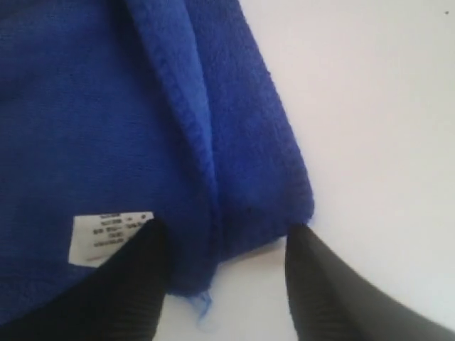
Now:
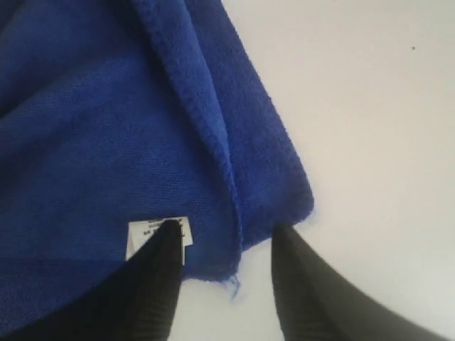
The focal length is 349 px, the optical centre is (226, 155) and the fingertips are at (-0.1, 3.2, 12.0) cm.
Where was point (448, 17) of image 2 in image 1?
out of view
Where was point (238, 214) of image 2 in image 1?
[217, 216]
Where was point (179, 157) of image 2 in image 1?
[145, 136]
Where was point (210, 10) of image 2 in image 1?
out of view
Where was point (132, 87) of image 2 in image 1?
[92, 41]
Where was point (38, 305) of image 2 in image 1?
out of view
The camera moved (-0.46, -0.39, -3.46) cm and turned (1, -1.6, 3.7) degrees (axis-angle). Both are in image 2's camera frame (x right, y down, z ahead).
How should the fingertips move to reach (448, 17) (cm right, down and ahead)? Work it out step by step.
Same point in image 1: out of view, so can't triangulate
Estimated depth ≈ 19.1 cm
Right of the camera ≈ 12.0 cm
Down from the camera ≈ -7.5 cm
From the fingertips = (right, down, depth) − fingertips = (12.0, -7.5, 19.1) − (-0.1, 3.2, 12.0) = (12.1, -10.7, 7.1) cm
Between the fingers? no
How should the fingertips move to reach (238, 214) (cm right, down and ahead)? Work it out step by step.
Same point in image 1: (217, 216)
Lens distortion: small
Without the rotation = (217, 216) rotated by (-1, 1.6, -3.7) degrees = (231, 222)
Parallax in y = 222 − 214 = 8 px, too small to triangulate
Estimated depth ≈ 15.8 cm
Right of the camera = (x − centre x) × depth ÷ focal length = (238 − 226) × 15.8 ÷ 349 = 0.5 cm
Down from the camera = (y − centre y) × depth ÷ focal length = (214 − 155) × 15.8 ÷ 349 = 2.7 cm
From the fingertips = (right, down, depth) − fingertips = (0.5, 2.7, 15.8) − (-0.1, 3.2, 12.0) = (0.6, -0.5, 3.8) cm
Between the fingers? no
